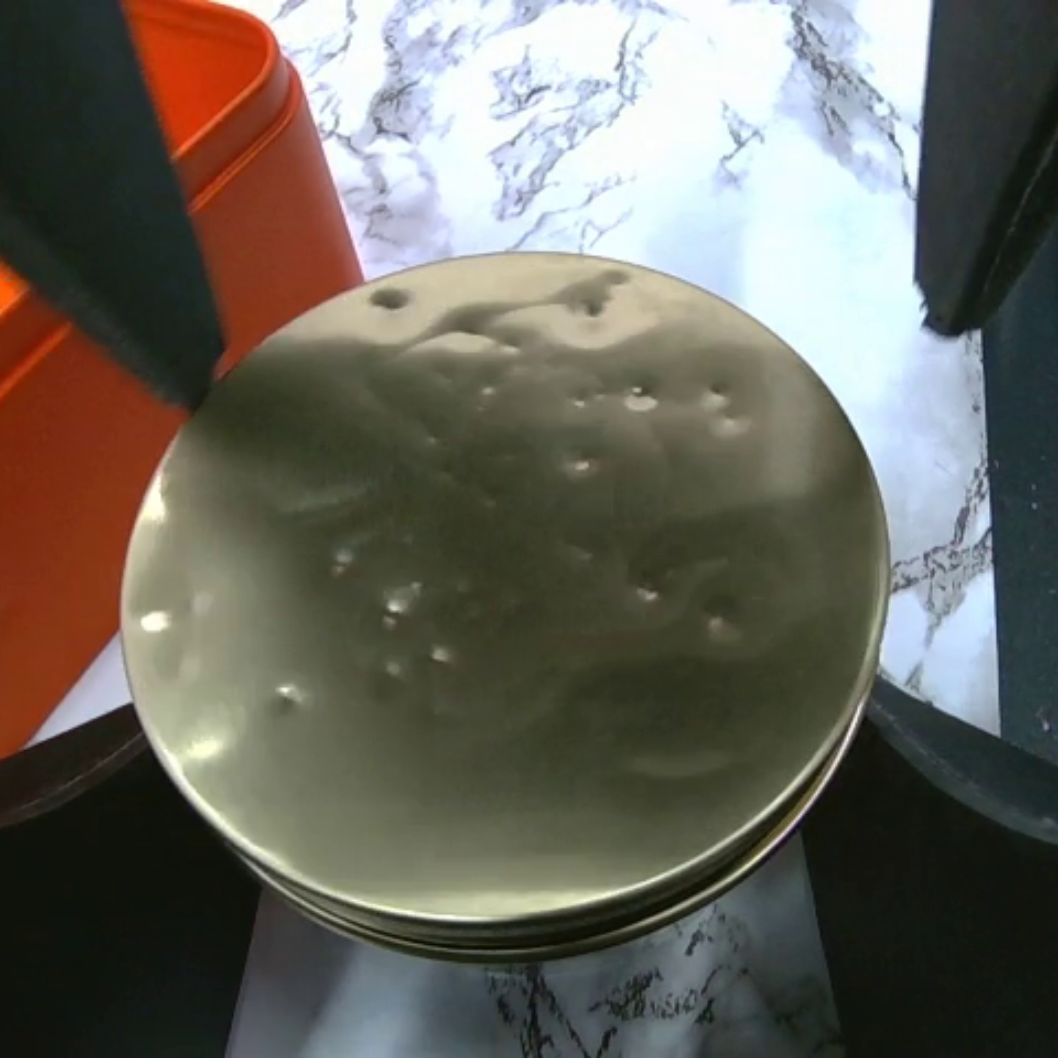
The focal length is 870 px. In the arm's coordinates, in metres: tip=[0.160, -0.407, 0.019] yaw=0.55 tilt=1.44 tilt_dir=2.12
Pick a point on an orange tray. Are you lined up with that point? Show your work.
Orange tray: pixel (14, 441)
Where the gripper would land if lowered vertically: (544, 648)
Gap right in the image ≈ -0.075 m
Gap up in the image ≈ 0.015 m
Image right, in the arm's axes = (cos(yaw), sin(yaw)) = (cos(0.55), sin(0.55)) = (0.853, 0.523)
Image up, in the arm's axes = (-sin(yaw), cos(yaw)) = (-0.523, 0.853)
Move = gap right * image right + gap up * image up = -0.075 * (0.853, 0.523) + 0.015 * (-0.523, 0.853) = (-0.072, -0.026) m
Target = tip + move = (0.160, -0.407) + (-0.072, -0.026) = (0.088, -0.433) m
Distance to move = sqrt((-0.072)^2 + (-0.026)^2) = 0.077 m
Lined up (within 0.02 m)? 0.077 >= 0.02, so no
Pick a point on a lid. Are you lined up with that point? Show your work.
Lid: pixel (510, 563)
Where the gripper would land if lowered vertically: (544, 648)
Gap right in the image ≈ 0.002 m
Gap up in the image ≈ -0.019 m (as if seen from straight overhead; perspective puts the point's pixel above the landing spot)
Image right, in the arm's axes = (cos(yaw), sin(yaw)) = (cos(0.55), sin(0.55)) = (0.853, 0.523)
Image up, in the arm's axes = (-sin(yaw), cos(yaw)) = (-0.523, 0.853)
Move = gap right * image right + gap up * image up = 0.002 * (0.853, 0.523) + (-0.019) * (-0.523, 0.853) = (0.012, -0.015) m
Target = tip + move = (0.160, -0.407) + (0.012, -0.015) = (0.172, -0.422) m
Distance to move = sqrt(0.012^2 + (-0.015)^2) = 0.019 m
Lined up (within 0.02 m)? 0.019 < 0.02, so yes
